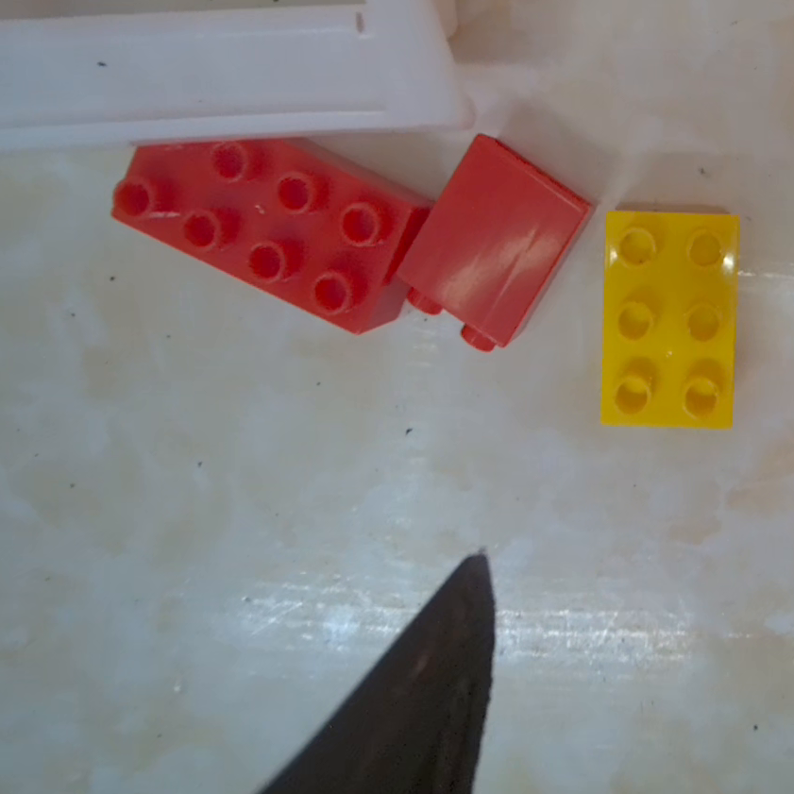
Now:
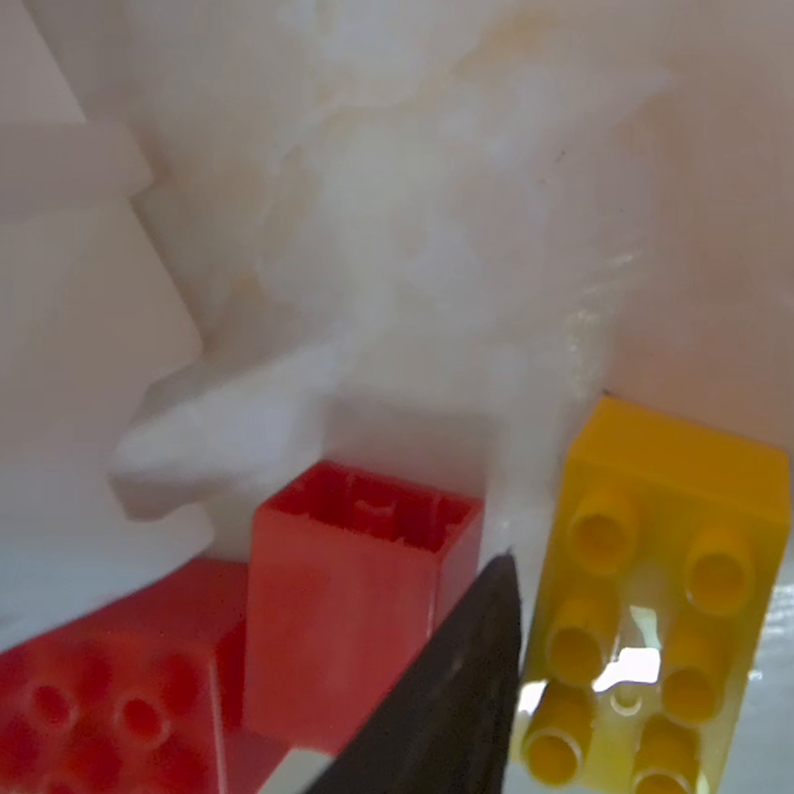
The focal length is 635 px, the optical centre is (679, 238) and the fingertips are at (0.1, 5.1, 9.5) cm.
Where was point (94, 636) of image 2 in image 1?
[335, 165]
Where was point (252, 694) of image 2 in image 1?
[412, 255]
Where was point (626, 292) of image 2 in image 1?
[740, 117]
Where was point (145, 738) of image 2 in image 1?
[352, 240]
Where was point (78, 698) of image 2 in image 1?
[314, 196]
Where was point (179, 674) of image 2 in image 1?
[384, 214]
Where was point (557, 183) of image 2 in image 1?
[725, 37]
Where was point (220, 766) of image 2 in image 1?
[374, 290]
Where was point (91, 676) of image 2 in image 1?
[325, 187]
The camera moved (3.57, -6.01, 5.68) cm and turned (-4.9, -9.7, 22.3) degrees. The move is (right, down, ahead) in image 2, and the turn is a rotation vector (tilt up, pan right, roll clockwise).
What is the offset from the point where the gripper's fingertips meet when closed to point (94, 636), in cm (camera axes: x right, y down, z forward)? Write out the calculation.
Match in image 1: (335, 165)
Lens distortion: small
Corrected for the turn = (335, 165) rotated by (4.9, 9.7, -22.3) degrees = (448, 226)
Shift in y = 226 - 636 = -410 px
Pixels from centre = 226 - 238 = -12 px
Depth = (focal length * move down - pixels from centre * move ahead) / shift = (635 * (-6.01) - (-12) * 5.68) / (-410) = (-3816.35 - (-68.16)) / (-410) = -3748.19 / (-410) = 9.1 cm
Right of the camera ~ -8.5 cm
Down from the camera ~ 5.4 cm
From the fingertips = (right, down, depth) - fingertips = (-8.5, 5.4, 9.1) - (0.1, 5.1, 9.5) = (-8.6, 0.3, -0.4) cm
If I closed now, would that point be between the fingertips? no
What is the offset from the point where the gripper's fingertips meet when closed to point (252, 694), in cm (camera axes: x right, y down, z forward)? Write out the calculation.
Match in image 1: (412, 255)
Lens distortion: small
Corrected for the turn = (412, 255) rotated by (4.9, 9.7, -22.3) degrees = (544, 277)
Shift in y = 277 - 694 = -417 px
Pixels from centre = 277 - 238 = 39 px
Depth = (focal length * move down - pixels from centre * move ahead) / shift = (635 * (-6.01) - 39 * 5.68) / (-417) = (-3816.35 - 221.52) / (-417) = -4037.87 / (-417) = 9.7 cm
Right of the camera ~ -6.5 cm
Down from the camera ~ 6.5 cm
From the fingertips = (right, down, depth) - fingertips = (-6.5, 6.5, 9.7) - (0.1, 5.1, 9.5) = (-6.6, 1.4, 0.2) cm
If I closed now, would that point be between the fingertips? no
